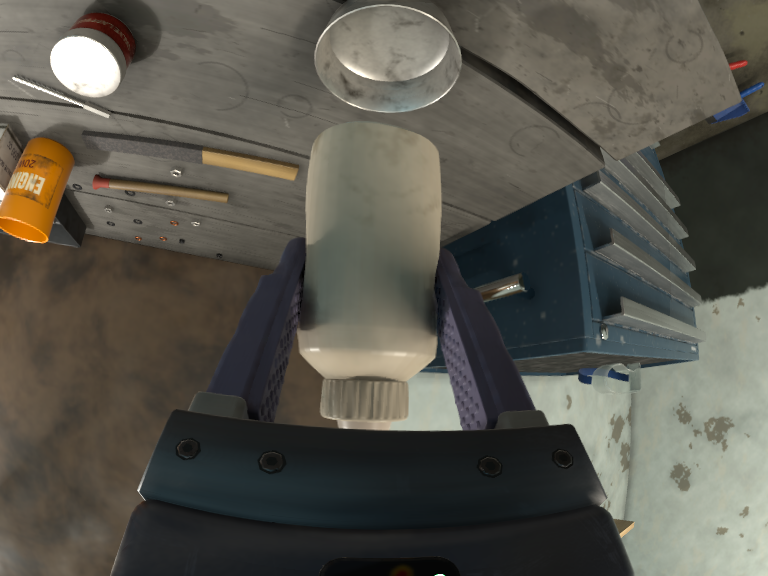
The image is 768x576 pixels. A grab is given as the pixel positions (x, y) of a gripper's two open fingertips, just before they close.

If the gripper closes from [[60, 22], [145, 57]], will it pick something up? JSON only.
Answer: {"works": true}

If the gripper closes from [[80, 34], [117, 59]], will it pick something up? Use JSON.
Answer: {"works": false, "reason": "too_narrow"}

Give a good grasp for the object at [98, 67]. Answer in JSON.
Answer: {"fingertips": [[58, 20], [139, 74]]}

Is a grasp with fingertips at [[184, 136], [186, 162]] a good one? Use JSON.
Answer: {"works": true}

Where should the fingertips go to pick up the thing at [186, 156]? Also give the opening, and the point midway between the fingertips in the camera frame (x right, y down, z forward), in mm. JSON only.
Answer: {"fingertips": [[186, 134], [186, 164]], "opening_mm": 55, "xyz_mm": [-198, -138, 311]}

